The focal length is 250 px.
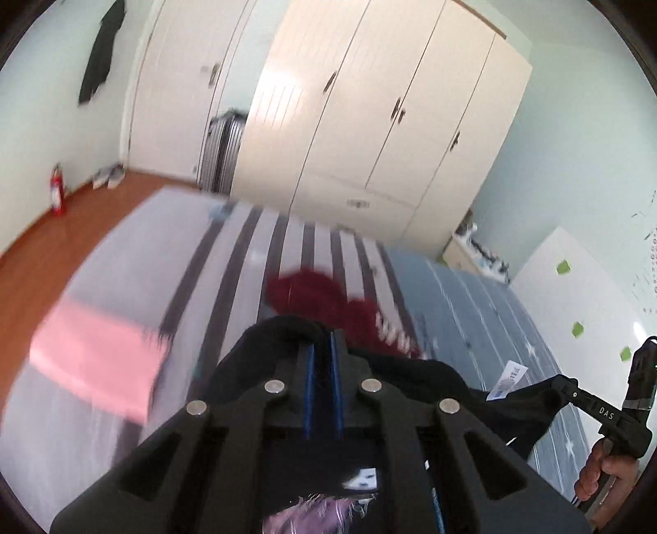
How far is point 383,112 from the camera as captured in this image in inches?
46.44

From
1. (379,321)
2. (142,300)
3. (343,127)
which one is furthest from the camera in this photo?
(343,127)

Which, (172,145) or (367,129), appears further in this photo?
(172,145)

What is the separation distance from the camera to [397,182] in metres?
1.440

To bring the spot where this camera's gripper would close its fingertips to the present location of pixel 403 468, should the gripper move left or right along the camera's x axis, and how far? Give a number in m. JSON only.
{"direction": "right", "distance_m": 0.018}

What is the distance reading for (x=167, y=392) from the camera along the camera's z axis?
0.347 meters

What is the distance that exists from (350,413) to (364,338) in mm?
521

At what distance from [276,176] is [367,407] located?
1.461 metres

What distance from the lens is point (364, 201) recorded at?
151.3 cm

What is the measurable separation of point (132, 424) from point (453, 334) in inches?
36.08

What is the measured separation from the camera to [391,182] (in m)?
1.442

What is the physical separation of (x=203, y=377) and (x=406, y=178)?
4.808 ft

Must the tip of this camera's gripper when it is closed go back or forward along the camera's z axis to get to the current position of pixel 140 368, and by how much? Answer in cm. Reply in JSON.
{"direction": "forward", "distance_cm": 20.8}

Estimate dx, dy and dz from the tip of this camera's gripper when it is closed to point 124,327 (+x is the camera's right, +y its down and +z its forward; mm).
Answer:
(-402, 85, 257)

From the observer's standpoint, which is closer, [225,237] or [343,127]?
[225,237]

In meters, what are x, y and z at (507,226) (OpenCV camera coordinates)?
(1.330, -0.299, 1.456)

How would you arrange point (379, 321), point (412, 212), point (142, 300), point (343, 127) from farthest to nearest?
point (412, 212) → point (343, 127) → point (379, 321) → point (142, 300)

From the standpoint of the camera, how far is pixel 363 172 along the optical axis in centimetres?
140.2

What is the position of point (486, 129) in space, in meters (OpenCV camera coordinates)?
(1.051, -0.891, 1.194)

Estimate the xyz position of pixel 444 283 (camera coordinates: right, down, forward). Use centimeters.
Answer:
(54.2, 6.9, 103.3)

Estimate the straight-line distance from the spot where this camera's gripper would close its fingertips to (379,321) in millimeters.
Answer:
536

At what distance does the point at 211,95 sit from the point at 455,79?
1.652m

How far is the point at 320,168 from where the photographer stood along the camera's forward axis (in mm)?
1374

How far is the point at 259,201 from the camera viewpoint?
4.828 feet

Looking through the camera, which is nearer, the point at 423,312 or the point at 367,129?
the point at 423,312

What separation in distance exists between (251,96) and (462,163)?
1524mm

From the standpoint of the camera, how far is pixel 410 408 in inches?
2.50
